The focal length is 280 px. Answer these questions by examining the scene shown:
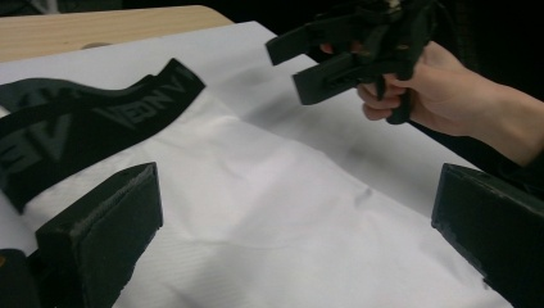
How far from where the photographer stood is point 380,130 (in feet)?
1.174

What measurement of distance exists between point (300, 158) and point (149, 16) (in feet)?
0.983

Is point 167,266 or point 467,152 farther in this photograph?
point 467,152

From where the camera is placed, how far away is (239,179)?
20.8 centimetres

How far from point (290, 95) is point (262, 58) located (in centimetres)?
8.0

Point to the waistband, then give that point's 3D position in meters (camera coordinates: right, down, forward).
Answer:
(84, 127), at (-0.097, -0.013, 0.143)

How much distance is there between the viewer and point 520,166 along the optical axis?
25.2 centimetres

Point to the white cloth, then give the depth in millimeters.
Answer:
(270, 212), 198 millimeters

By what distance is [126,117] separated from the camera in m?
0.174

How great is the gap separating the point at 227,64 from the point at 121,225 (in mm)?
284

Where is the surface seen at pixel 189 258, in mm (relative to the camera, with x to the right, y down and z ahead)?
(-45, 58, 154)

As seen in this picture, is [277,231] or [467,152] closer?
[277,231]

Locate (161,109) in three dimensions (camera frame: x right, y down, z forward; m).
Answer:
(-0.080, -0.032, 0.202)

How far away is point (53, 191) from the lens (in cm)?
14.9

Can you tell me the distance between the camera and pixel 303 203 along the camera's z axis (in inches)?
8.56

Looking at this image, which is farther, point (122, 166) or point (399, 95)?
point (399, 95)

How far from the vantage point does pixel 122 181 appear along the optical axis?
0.071m

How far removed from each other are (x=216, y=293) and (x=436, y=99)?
22.0 centimetres

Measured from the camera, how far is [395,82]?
22.3cm
